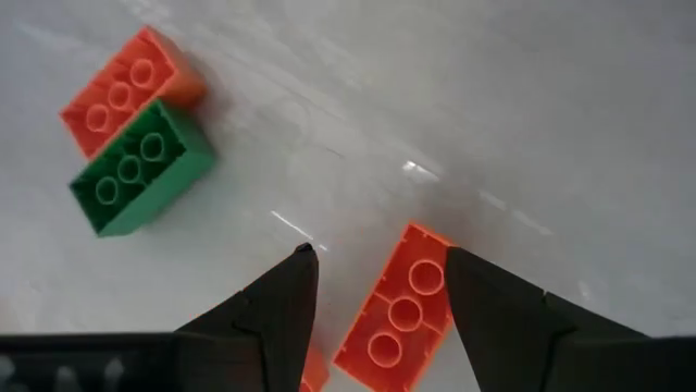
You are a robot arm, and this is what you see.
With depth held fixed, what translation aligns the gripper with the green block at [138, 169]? left 11.1cm; up 1.2cm
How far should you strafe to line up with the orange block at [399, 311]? right 0.7cm
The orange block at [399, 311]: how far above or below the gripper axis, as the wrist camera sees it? down 2.7cm
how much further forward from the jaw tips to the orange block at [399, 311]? roughly 1.0cm
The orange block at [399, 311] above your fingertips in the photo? no
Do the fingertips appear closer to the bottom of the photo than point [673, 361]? no
